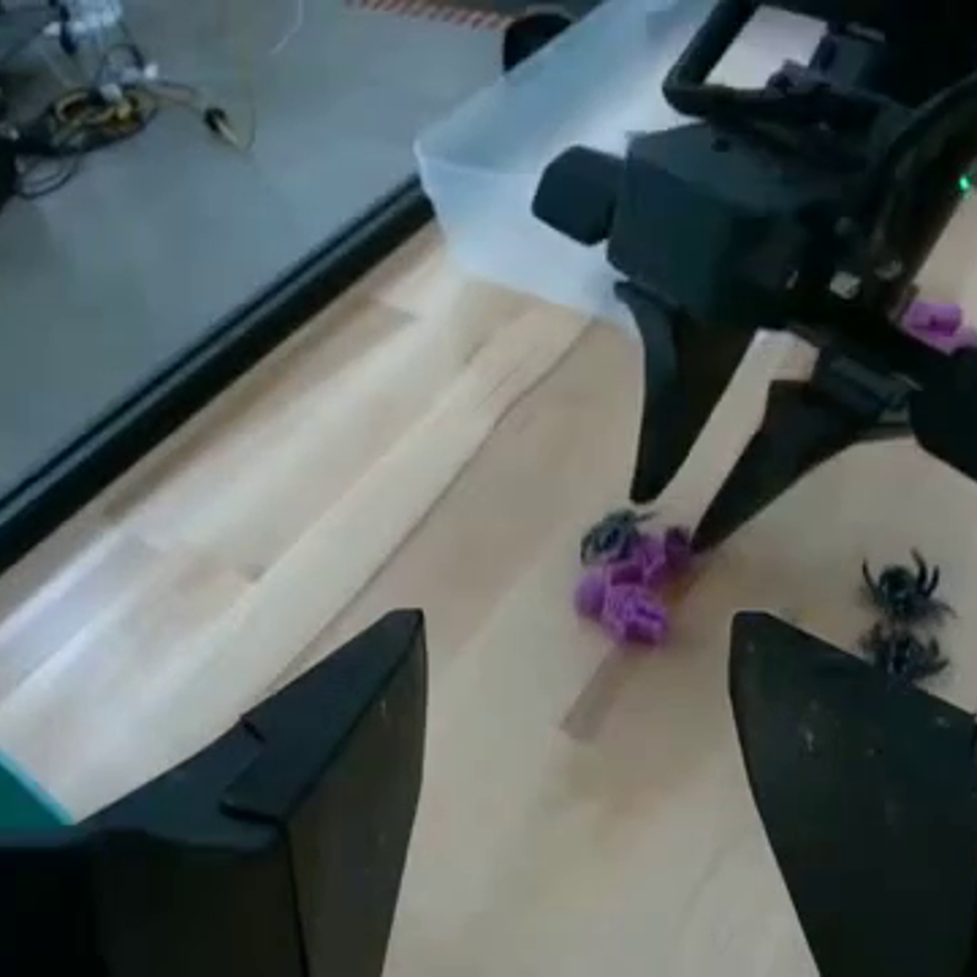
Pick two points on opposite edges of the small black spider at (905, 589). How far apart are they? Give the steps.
Actual size ≈ 2.4 cm
Edges: (871, 599), (937, 581)
Size in pixels = √((937 - 871)² + (599 - 581)²) = 68 px
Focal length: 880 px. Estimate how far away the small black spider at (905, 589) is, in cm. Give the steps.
Distance = focal length × actual size / size in pixels = 880 × 2.4 / 68 = 31.1 cm
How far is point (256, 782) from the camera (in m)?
0.06
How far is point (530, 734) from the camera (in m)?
0.28
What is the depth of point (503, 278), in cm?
43.8
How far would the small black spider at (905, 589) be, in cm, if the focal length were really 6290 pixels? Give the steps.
Distance = focal length × actual size / size in pixels = 6290 × 2.4 / 68 = 222.0 cm
